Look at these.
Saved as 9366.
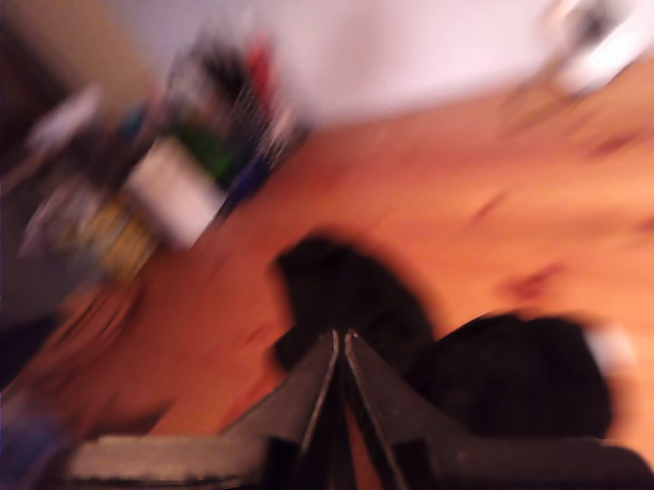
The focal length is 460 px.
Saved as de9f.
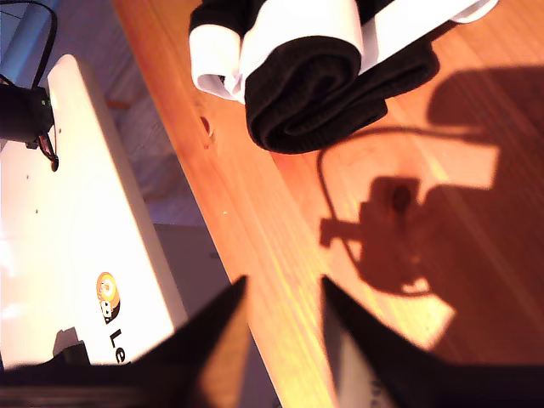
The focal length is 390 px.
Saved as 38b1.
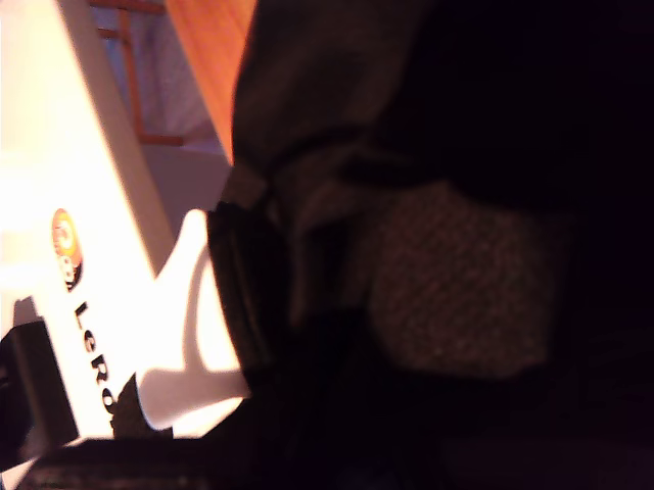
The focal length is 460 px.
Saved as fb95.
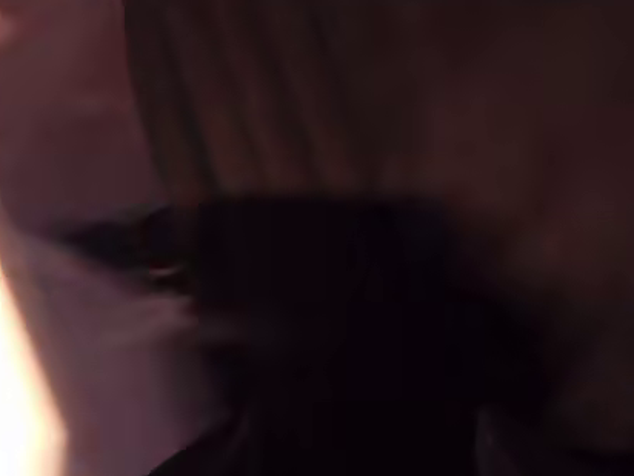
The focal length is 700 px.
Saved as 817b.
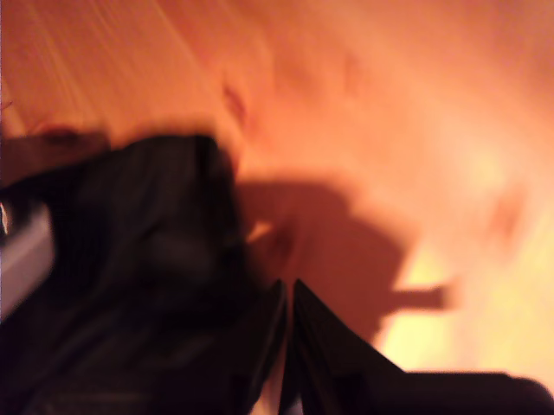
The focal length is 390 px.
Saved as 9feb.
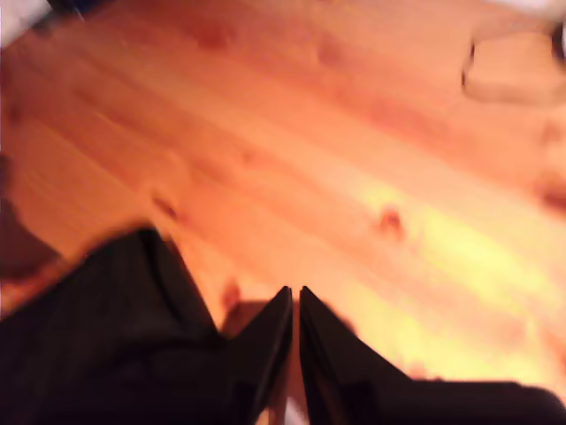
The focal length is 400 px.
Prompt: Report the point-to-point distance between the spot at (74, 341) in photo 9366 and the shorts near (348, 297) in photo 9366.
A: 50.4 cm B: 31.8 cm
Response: A

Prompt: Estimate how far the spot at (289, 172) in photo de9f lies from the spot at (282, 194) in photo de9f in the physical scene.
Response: 1.7 cm

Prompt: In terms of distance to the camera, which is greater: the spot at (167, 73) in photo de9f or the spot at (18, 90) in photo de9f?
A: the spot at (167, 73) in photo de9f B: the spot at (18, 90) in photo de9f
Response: B

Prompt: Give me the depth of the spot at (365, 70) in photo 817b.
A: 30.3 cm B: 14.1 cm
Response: A

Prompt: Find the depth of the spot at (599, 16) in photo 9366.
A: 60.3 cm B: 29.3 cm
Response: A

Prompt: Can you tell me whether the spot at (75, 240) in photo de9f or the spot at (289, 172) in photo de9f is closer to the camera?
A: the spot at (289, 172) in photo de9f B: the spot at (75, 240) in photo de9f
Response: A

